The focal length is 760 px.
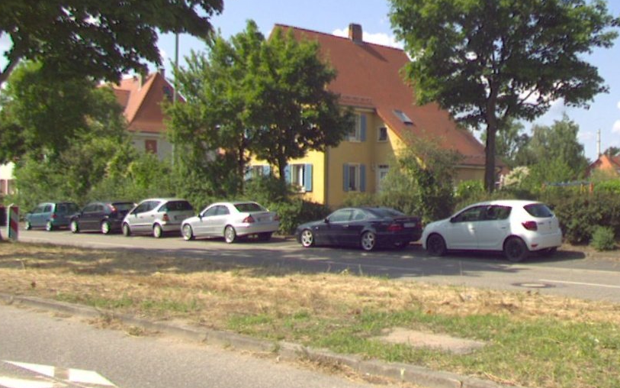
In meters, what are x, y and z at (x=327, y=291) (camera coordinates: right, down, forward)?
(0.25, 1.22, 9.90)

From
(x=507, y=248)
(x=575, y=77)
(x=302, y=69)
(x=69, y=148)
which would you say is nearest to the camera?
(x=507, y=248)

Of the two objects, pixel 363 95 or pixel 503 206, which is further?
pixel 363 95

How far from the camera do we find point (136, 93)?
62.2 meters

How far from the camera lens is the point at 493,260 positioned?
63.9 feet

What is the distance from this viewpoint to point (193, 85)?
33286 millimetres

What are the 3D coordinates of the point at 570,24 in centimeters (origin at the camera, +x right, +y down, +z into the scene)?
(745, -470, 2099)

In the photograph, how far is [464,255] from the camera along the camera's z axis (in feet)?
68.2

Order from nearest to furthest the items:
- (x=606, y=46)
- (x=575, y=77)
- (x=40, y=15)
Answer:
(x=40, y=15) → (x=606, y=46) → (x=575, y=77)

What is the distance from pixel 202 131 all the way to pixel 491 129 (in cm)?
1363

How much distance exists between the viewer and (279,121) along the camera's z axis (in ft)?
98.4

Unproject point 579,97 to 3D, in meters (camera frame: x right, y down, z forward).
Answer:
(9.20, -3.20, 25.05)

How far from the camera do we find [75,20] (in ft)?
48.5

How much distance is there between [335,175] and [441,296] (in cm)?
3227

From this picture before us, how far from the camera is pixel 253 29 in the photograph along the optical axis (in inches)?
1273

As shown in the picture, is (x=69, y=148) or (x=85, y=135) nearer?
(x=85, y=135)

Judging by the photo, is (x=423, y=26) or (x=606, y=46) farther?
(x=423, y=26)

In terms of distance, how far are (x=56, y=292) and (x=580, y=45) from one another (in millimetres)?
16042

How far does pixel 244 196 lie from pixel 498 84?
12511 mm

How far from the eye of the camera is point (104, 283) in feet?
36.6

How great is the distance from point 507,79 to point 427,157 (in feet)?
12.1

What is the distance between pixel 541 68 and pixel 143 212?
17339mm

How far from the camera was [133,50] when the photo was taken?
15833mm
